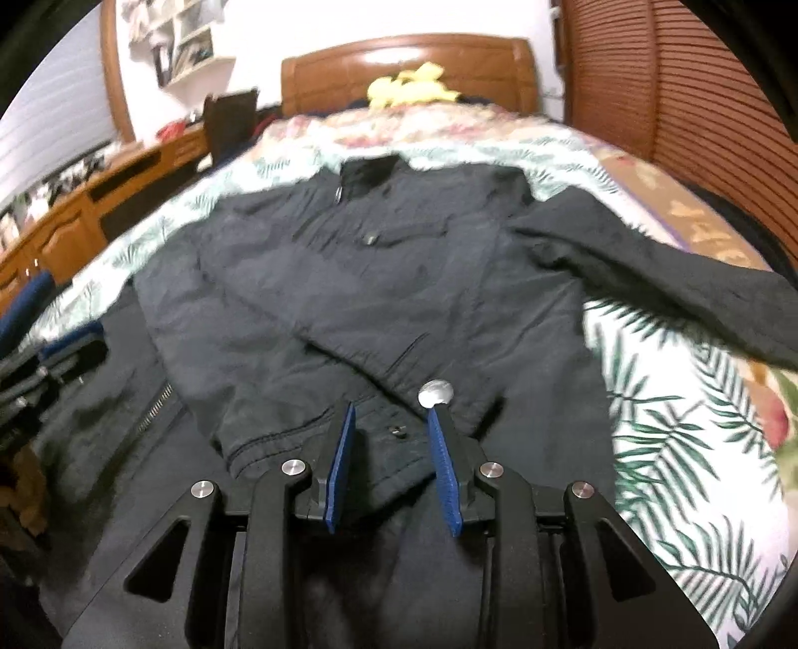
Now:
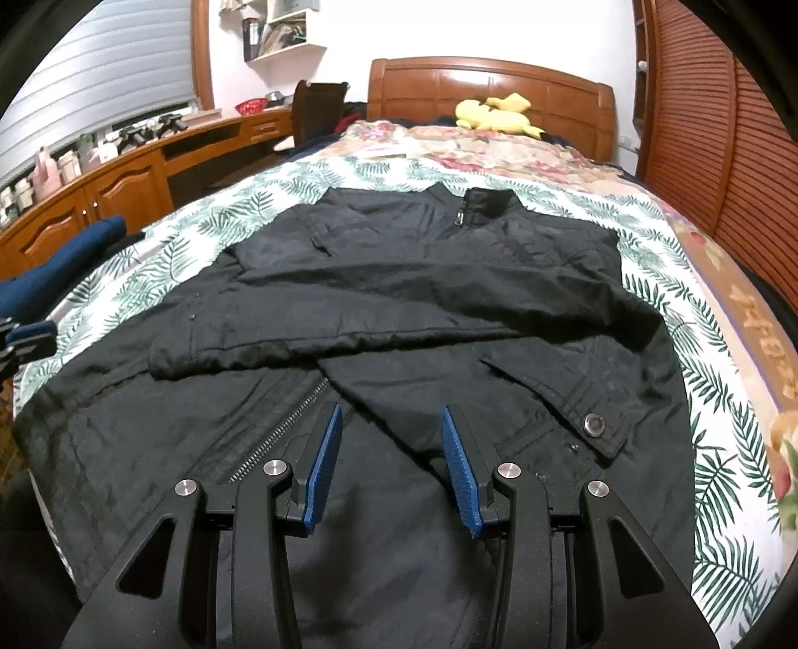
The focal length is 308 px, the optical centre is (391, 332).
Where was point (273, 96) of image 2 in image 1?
[192, 116]
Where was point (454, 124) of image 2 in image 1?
[367, 105]
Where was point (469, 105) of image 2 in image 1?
[380, 84]
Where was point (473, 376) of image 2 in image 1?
[286, 357]
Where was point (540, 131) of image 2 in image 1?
[456, 94]
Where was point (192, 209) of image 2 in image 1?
[113, 247]
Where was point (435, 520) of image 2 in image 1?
hidden
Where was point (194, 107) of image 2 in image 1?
[117, 144]
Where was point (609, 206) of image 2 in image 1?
[523, 151]
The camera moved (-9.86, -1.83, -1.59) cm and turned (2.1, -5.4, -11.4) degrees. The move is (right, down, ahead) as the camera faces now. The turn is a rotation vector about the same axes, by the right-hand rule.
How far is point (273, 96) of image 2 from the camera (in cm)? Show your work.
Match in image 1: (192, 116)
Lens distortion: too large to triangulate
Depth by eye: about 159.8 cm
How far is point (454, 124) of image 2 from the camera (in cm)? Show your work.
Match in image 1: (367, 105)
Lens distortion: too large to triangulate
Depth by eye: about 128.8 cm
